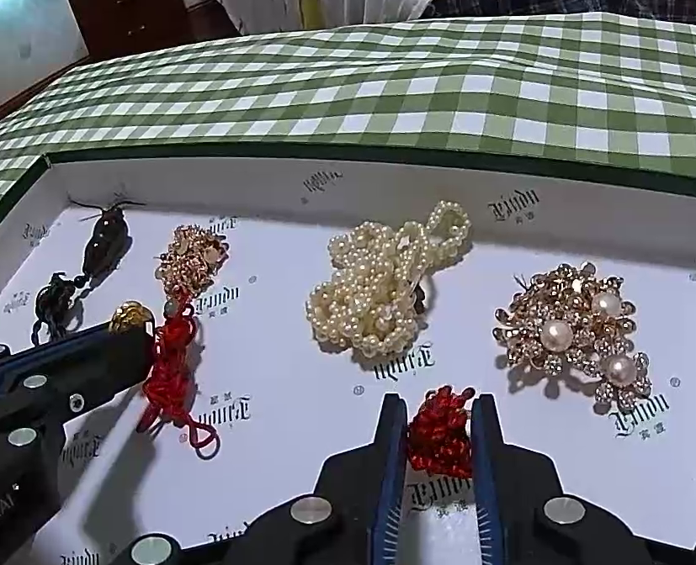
Q1. What's the camera's distance to pixel 86,256 (inches)? Roughly is fine.
A1. about 8 in

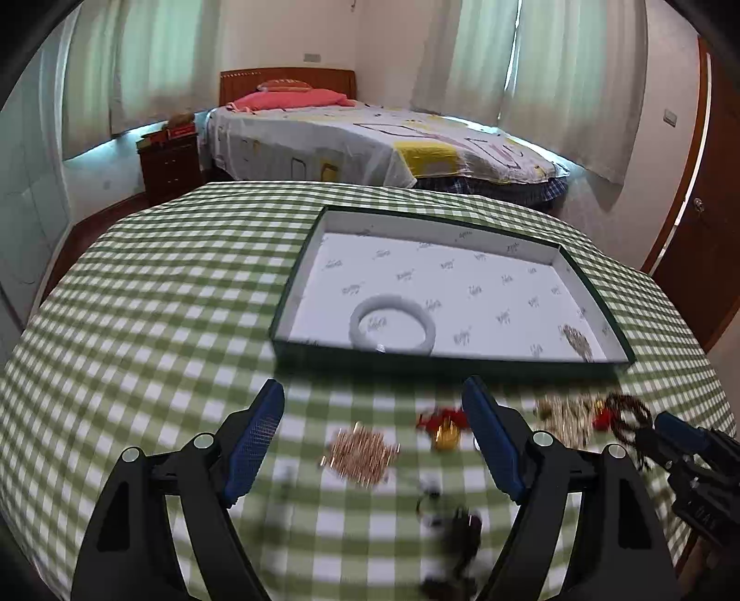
Q2. What's the camera's distance to pixel 454,101 (inches)? Roughly is fine.
A2. about 60 in

